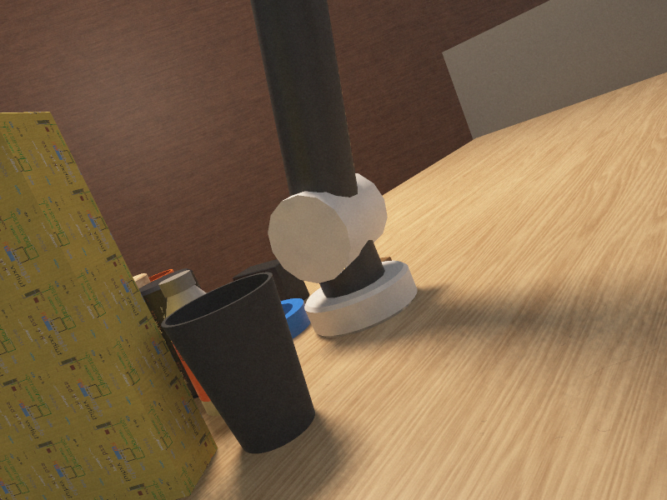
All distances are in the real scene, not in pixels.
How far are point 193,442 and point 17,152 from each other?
0.230 m

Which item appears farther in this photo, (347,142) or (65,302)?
(347,142)

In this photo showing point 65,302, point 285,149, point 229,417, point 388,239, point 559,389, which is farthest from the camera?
point 388,239

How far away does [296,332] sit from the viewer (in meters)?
0.621

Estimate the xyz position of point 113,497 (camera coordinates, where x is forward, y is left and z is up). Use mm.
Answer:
(388, 155, -175)

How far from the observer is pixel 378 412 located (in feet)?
1.255

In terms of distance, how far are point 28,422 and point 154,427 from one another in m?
0.094

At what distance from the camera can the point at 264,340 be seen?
37.8 cm

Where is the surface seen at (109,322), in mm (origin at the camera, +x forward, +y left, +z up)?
(362, 147, -48)

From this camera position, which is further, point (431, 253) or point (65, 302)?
point (431, 253)

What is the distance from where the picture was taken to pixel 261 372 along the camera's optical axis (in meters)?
0.378

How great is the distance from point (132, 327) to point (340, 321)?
8.76 inches

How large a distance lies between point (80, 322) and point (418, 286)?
1.205 ft

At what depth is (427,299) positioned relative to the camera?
563 millimetres

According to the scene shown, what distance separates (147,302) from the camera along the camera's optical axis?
535 mm

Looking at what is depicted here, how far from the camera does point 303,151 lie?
530mm

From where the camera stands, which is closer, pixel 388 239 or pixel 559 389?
pixel 559 389

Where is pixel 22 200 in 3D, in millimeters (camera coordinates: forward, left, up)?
(339, 192, 31)

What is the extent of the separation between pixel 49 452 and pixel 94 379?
0.073m

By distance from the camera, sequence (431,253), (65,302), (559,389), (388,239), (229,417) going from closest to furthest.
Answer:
(559,389) → (65,302) → (229,417) → (431,253) → (388,239)

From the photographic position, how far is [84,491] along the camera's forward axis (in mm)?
390

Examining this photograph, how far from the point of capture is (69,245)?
35.1 cm

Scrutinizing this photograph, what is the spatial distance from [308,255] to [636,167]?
47.0 centimetres
